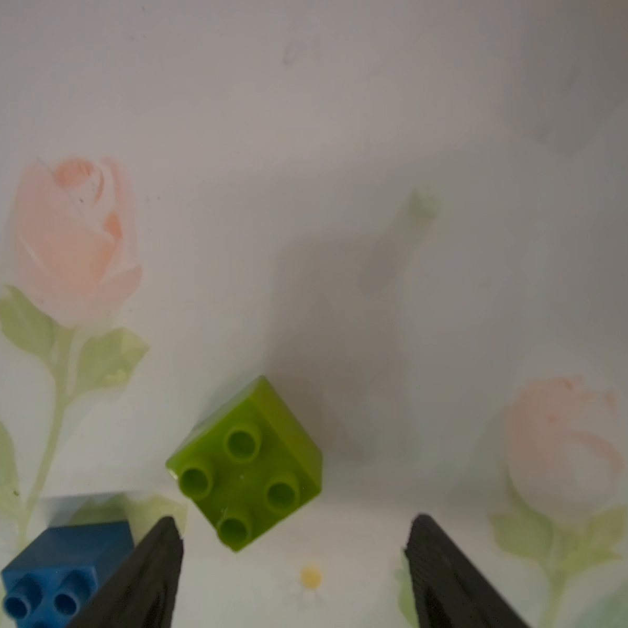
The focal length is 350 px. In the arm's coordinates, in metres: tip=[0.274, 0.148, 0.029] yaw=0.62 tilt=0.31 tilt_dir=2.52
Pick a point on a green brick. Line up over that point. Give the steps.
Green brick: at (245, 465)
Where the gripper would land: (303, 480)
Gap right in the picture ≈ -0.014 m
Gap up in the picture ≈ 0.016 m
Picture right, in the arm's axes = (cos(yaw), sin(yaw)) = (cos(0.62), sin(0.62)) = (0.814, 0.581)
Picture up, in the arm's axes = (-sin(yaw), cos(yaw)) = (-0.581, 0.814)
Move = gap right × picture right + gap up × picture up = -0.014 × (0.814, 0.581) + 0.016 × (-0.581, 0.814) = (-0.021, 0.005) m
Goal = tip + move = (0.274, 0.148) + (-0.021, 0.005) = (0.253, 0.153) m
Length of the move = √((-0.021)² + 0.005²) = 0.022 m
Already lined up (within 0.02 m)? 0.022 ≥ 0.02, so no
